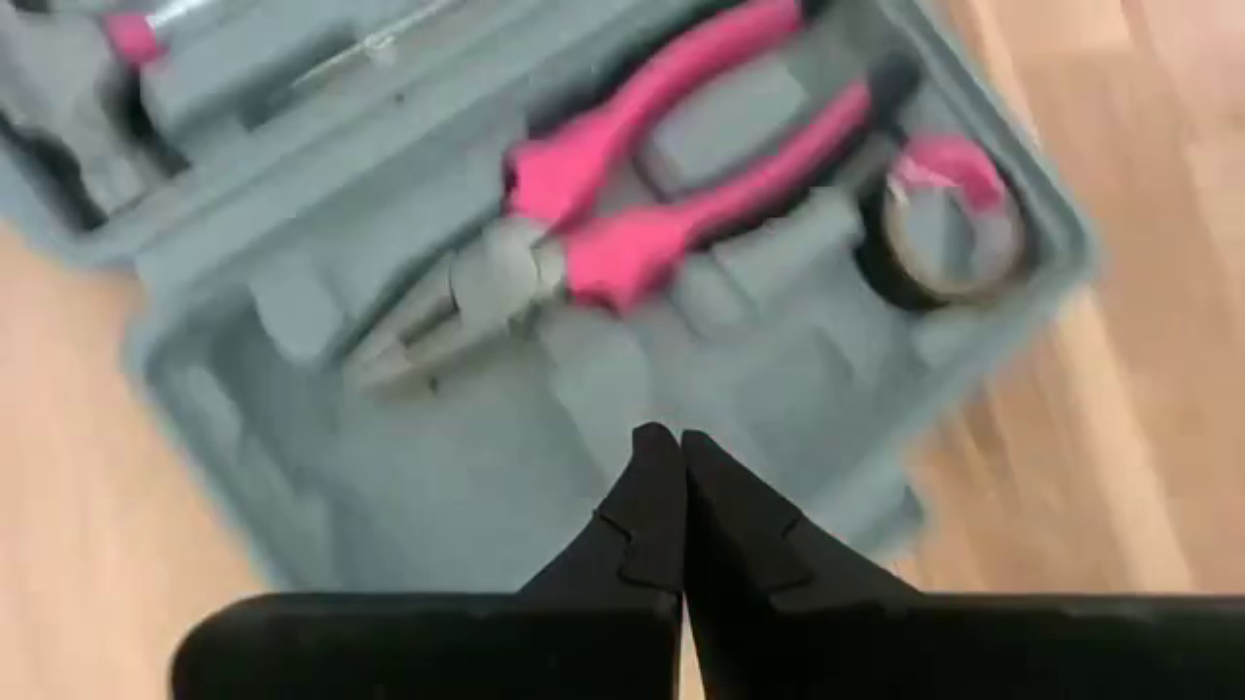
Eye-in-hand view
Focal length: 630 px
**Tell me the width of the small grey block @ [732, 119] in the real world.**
2.2cm

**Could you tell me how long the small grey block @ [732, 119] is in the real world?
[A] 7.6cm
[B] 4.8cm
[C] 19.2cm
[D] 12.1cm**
[B] 4.8cm

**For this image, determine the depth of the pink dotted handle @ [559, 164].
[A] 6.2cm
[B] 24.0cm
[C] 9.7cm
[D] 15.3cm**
[D] 15.3cm

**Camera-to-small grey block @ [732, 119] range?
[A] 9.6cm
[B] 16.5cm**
[B] 16.5cm

